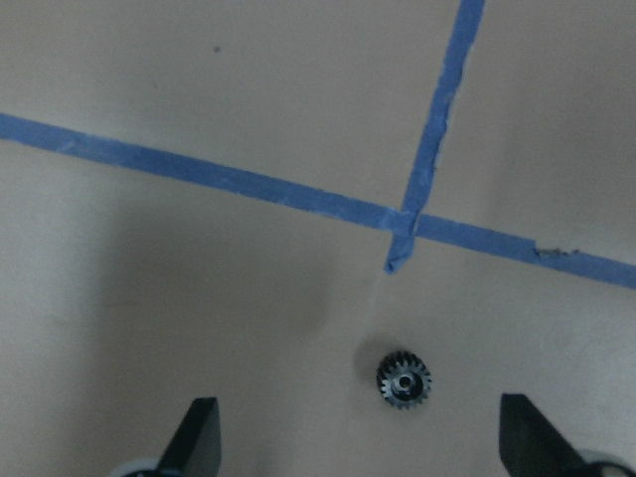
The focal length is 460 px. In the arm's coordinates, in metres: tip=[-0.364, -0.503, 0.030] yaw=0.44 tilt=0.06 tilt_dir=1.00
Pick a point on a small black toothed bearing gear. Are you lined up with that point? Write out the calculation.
Small black toothed bearing gear: at (402, 377)
Spot straight below the gripper: (345, 365)
Gap right in the picture: about 0.023 m
Gap up in the picture: about -0.003 m
Picture right, in the arm's axes = (cos(yaw), sin(yaw)) = (cos(0.44), sin(0.44)) = (0.905, 0.426)
Picture up, in the arm's axes = (-sin(yaw), cos(yaw)) = (-0.426, 0.905)
Move = gap right * picture right + gap up * picture up = 0.023 * (0.905, 0.426) + (-0.003) * (-0.426, 0.905) = (0.022, 0.007) m
Target = tip + move = (-0.364, -0.503) + (0.022, 0.007) = (-0.342, -0.496) m
Length of the move = sqrt(0.022^2 + 0.007^2) = 0.023 m
Lined up (within 0.02 m)? 0.023 >= 0.02, so no
